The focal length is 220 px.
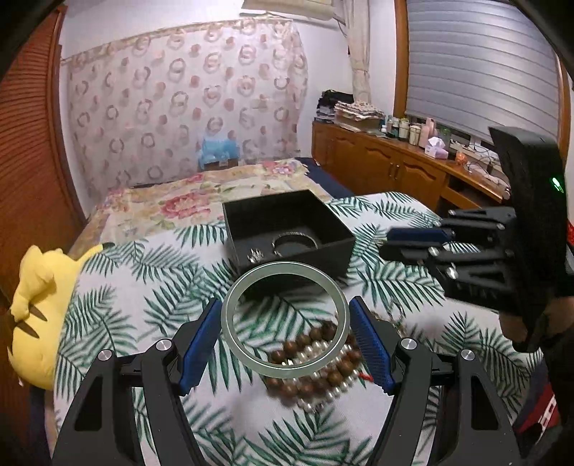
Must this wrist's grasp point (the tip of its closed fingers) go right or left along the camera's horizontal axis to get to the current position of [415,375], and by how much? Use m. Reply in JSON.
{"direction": "right", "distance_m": 0.043}

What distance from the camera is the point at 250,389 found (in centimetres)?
15.7

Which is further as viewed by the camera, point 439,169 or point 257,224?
point 439,169

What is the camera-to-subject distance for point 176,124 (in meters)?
1.556

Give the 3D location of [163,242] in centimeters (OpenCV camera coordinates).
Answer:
(-19.1, -0.2, 30.5)

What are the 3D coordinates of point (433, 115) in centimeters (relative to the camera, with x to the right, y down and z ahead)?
(116.9, -102.0, 124.5)

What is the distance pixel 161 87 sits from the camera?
1293 millimetres

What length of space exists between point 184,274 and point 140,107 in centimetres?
195.2

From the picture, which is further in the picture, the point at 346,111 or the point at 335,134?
the point at 335,134

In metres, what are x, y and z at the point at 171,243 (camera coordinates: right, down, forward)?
(-0.175, -0.001, 0.304)

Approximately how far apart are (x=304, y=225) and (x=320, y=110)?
2.104 meters

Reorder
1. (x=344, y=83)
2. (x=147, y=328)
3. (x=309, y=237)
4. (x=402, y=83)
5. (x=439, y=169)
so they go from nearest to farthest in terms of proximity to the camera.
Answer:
(x=147, y=328), (x=309, y=237), (x=439, y=169), (x=402, y=83), (x=344, y=83)

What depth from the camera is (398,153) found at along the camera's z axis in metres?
1.257

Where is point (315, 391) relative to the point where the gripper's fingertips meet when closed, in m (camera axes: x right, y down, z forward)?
(0.024, 0.085, 0.020)

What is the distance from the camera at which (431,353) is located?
0.068m

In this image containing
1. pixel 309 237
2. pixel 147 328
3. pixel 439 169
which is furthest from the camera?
pixel 439 169

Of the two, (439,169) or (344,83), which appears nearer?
(439,169)

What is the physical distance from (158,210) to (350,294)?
105.1 cm

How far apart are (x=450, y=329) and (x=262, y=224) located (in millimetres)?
290

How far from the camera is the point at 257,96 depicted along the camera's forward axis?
1.691 metres

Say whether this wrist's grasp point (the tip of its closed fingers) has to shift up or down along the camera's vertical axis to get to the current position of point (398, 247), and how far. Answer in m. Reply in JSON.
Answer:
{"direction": "up", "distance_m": 0.032}

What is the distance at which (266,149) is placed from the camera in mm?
2010

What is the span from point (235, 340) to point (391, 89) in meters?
2.192

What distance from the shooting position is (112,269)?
25.4 centimetres

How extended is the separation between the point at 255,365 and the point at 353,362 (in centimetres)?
10.9

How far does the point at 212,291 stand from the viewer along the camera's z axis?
240 millimetres

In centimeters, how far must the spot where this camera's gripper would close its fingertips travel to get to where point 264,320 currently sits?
9.6
